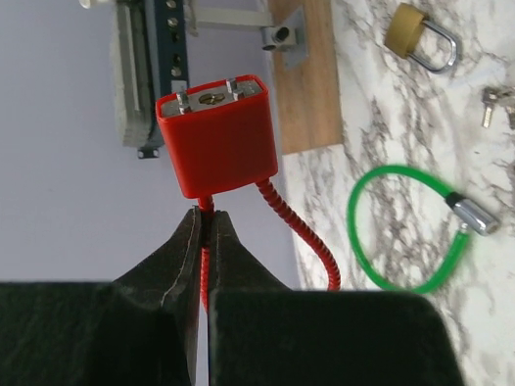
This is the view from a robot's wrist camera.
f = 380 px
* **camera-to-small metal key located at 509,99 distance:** 14.8 in
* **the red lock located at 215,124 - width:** 1.3 in
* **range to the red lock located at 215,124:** 4.4 in
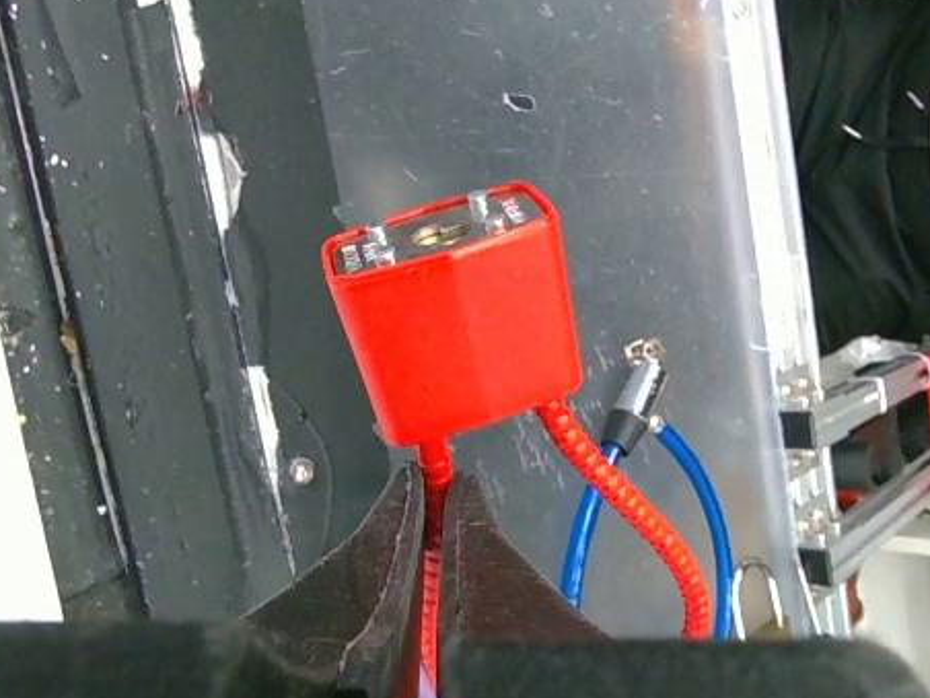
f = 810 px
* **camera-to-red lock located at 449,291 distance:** 4.4 in
